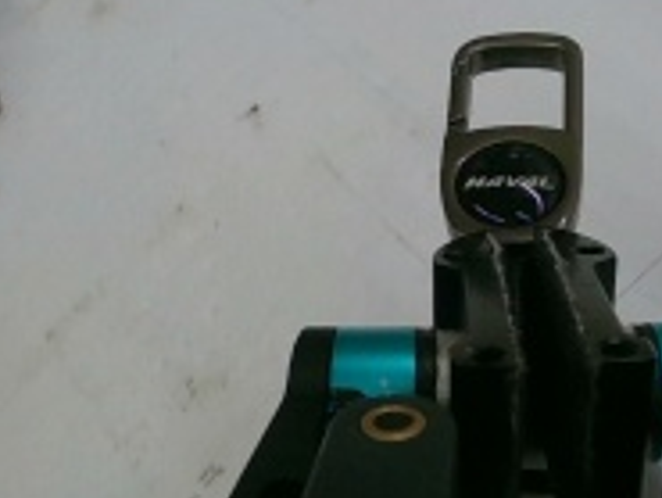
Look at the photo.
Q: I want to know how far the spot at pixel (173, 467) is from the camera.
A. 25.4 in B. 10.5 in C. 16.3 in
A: B
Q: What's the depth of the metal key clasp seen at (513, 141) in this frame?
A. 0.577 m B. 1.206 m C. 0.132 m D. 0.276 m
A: C
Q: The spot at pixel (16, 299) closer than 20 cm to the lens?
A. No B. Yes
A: A
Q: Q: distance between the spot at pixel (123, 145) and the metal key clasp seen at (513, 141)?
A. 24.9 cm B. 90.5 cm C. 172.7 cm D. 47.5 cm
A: A
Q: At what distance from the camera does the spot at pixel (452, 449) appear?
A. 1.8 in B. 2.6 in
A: B
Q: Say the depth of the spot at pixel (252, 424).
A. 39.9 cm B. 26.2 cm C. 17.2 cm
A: B
